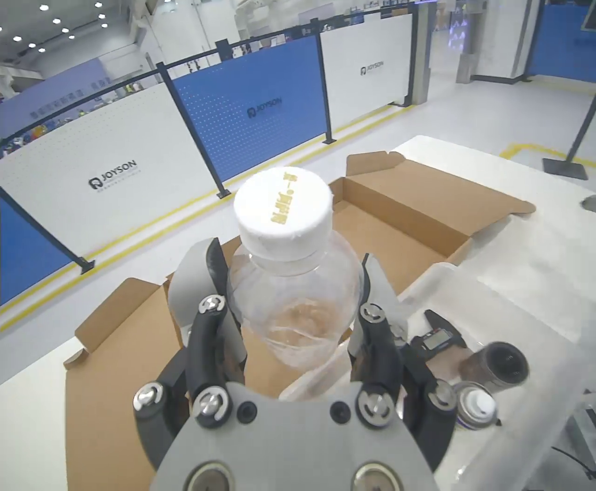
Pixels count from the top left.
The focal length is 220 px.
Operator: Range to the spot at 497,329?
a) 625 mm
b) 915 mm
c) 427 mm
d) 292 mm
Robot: d) 292 mm
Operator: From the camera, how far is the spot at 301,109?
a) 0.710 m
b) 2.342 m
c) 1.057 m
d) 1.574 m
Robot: b) 2.342 m
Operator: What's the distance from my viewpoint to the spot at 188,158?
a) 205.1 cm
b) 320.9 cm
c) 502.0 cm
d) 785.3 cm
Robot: a) 205.1 cm
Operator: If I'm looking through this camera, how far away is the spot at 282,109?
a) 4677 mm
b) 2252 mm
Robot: b) 2252 mm
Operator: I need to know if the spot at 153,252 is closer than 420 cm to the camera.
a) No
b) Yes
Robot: b) Yes
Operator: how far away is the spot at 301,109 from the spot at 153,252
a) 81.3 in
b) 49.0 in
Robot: a) 81.3 in
